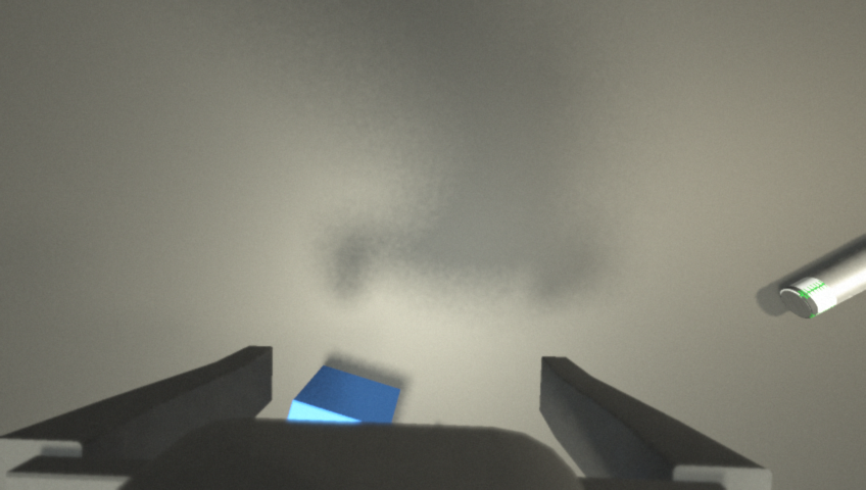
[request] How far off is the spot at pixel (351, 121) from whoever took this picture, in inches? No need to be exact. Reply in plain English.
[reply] From the lens, the spot at pixel (351, 121) is about 9 inches away.
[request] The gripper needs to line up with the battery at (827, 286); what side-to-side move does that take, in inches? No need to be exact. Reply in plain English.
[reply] The left/right gap between the gripper fingers and the battery at (827, 286) measures 8 inches to the right.
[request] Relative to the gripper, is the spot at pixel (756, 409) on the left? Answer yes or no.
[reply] No.
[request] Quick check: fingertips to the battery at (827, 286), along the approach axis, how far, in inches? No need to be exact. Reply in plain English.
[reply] Along the gripper's pointing direction, the battery at (827, 286) lies ahead of the fingertips by 3 inches.
